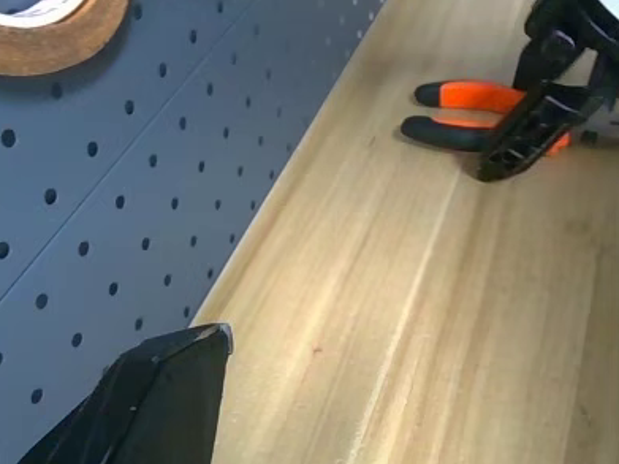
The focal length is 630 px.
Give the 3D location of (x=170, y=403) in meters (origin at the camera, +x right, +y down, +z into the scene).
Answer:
(-0.017, 0.022, 0.079)

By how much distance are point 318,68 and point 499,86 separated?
0.108 m

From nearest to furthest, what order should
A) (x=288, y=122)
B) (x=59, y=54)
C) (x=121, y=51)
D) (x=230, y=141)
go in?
(x=59, y=54)
(x=121, y=51)
(x=230, y=141)
(x=288, y=122)

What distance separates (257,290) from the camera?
312mm

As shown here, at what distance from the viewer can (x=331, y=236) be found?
0.328m

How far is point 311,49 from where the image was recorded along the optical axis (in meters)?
0.376

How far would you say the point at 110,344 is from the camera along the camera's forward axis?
0.843 feet

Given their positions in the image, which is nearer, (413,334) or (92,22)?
(92,22)

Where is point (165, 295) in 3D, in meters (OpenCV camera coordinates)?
(-0.063, 0.029, 0.286)

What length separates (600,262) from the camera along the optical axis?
28.7 cm

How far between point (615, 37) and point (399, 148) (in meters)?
0.140

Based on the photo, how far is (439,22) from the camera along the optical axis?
0.446 meters

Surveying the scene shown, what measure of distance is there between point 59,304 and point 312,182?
6.48 inches

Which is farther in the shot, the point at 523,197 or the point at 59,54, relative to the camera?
the point at 523,197

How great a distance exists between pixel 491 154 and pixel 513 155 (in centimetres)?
1.2

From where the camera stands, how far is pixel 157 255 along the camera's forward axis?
0.275 m

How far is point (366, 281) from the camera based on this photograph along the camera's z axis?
0.997ft

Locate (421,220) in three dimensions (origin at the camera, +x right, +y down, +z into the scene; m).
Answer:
(0.059, -0.005, 0.324)

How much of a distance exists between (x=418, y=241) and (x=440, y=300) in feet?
0.127

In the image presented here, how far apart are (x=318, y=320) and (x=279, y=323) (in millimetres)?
19

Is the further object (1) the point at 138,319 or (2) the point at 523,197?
(2) the point at 523,197

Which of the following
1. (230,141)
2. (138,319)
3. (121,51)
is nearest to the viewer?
(121,51)

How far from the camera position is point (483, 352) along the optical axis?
0.266 metres
